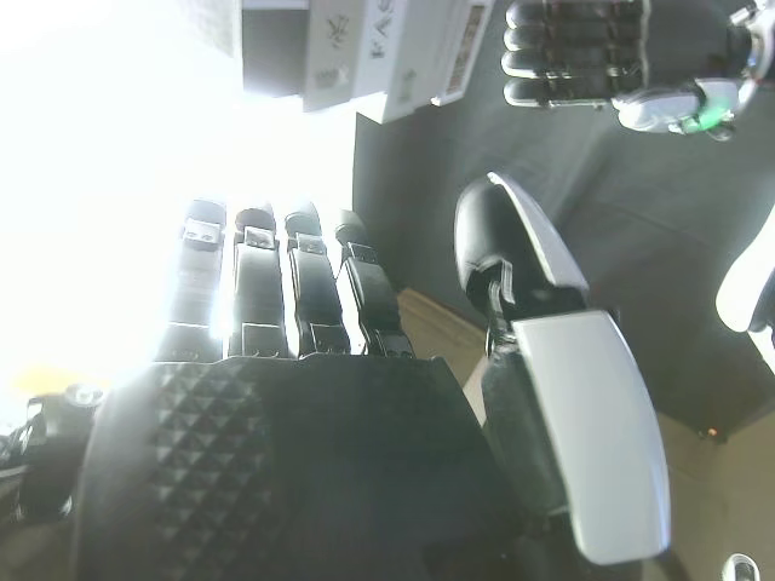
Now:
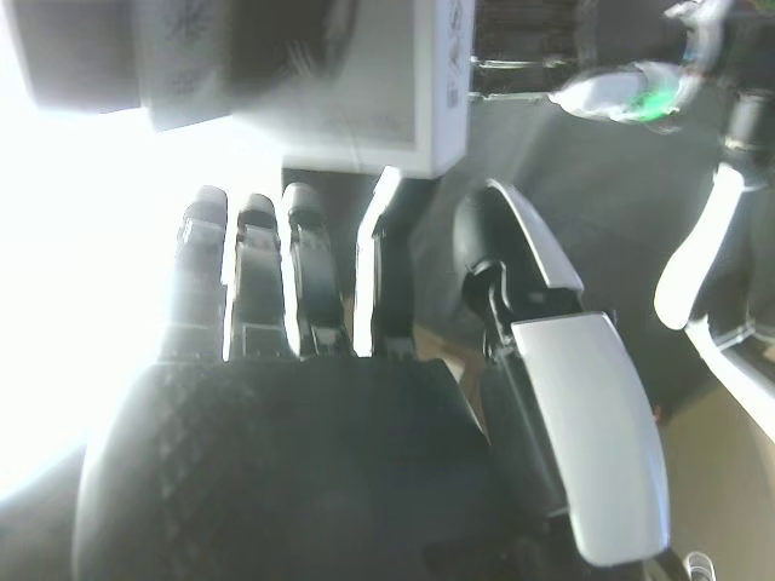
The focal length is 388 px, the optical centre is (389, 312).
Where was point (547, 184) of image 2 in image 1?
[612, 184]
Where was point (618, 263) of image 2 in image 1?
[682, 267]
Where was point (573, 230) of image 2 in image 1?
[636, 231]
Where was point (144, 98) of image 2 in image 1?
[308, 83]
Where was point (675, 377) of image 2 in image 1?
[737, 390]
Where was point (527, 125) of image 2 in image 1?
[594, 123]
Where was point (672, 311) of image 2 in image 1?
[737, 312]
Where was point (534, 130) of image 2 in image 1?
[601, 128]
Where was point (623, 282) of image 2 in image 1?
[686, 287]
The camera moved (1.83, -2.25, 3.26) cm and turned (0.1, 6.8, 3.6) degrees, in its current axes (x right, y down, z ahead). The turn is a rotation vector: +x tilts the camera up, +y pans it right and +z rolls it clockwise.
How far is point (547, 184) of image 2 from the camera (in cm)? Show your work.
Match in image 1: (612, 184)
Lens distortion: small
With the camera's turn undone = (612, 184) rotated by (-0.1, -6.8, -3.6) degrees = (547, 180)
Parallax in y = 180 - 184 = -4 px, too small to triangulate
Estimated depth ≈ 83.7 cm
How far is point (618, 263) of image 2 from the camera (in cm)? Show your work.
Match in image 1: (682, 267)
Lens distortion: too large to triangulate
Estimated depth ≈ 87.8 cm
